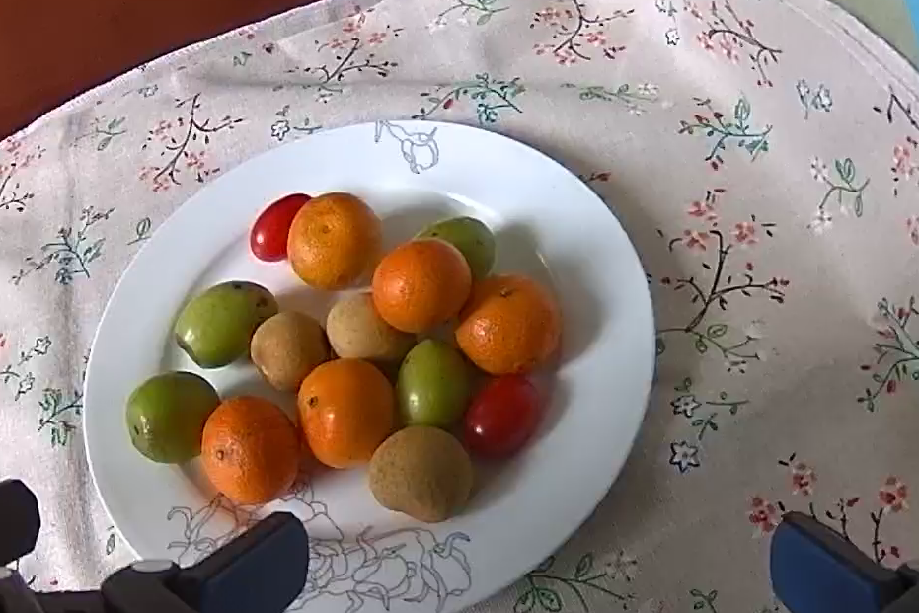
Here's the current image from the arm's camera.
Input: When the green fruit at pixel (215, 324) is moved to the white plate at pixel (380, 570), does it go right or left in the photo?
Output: Right.
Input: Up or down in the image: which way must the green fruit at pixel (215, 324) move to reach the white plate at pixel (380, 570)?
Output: Down.
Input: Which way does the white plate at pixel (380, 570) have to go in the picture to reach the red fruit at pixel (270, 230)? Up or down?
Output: Up.
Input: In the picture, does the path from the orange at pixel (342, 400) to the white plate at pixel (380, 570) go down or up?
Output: Down.
